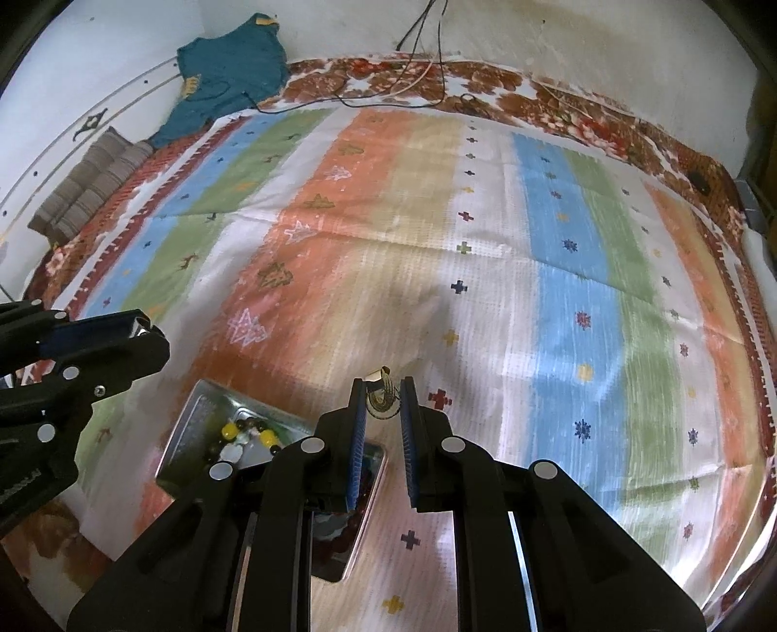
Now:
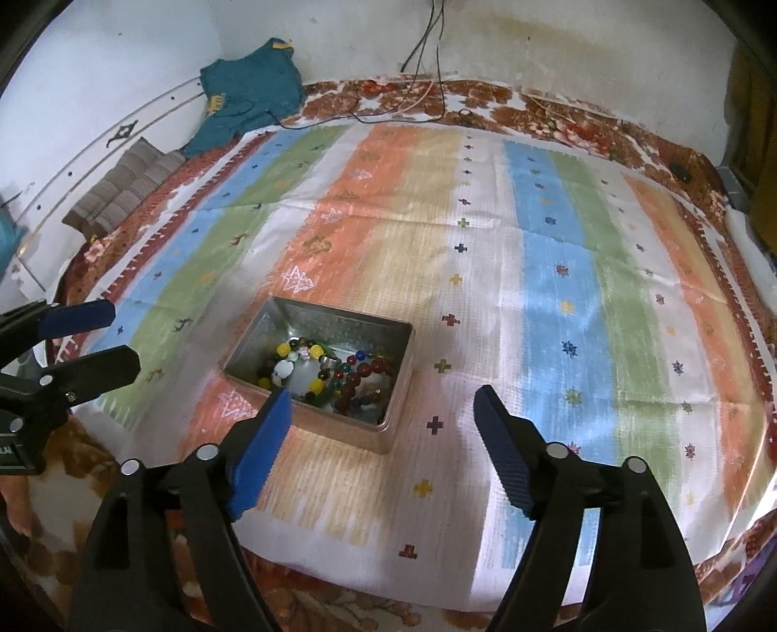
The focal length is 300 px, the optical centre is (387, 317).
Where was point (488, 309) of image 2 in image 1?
[488, 382]
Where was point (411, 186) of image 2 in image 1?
[399, 192]
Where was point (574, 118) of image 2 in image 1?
[590, 112]
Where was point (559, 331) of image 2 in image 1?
[573, 408]
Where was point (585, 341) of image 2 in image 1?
[601, 417]
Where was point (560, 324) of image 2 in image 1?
[574, 396]
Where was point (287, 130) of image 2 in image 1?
[263, 114]
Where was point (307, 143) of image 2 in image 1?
[281, 130]
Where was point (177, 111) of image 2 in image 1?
[150, 96]
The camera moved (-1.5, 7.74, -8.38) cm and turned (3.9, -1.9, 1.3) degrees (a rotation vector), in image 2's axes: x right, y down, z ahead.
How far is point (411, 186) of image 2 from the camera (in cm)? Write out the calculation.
In image 1: (399, 192)
Lens distortion: too large to triangulate
Estimated depth: about 46.4 cm
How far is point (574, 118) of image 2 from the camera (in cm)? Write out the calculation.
In image 1: (590, 112)
Lens distortion: too large to triangulate
Estimated depth: about 63.3 cm
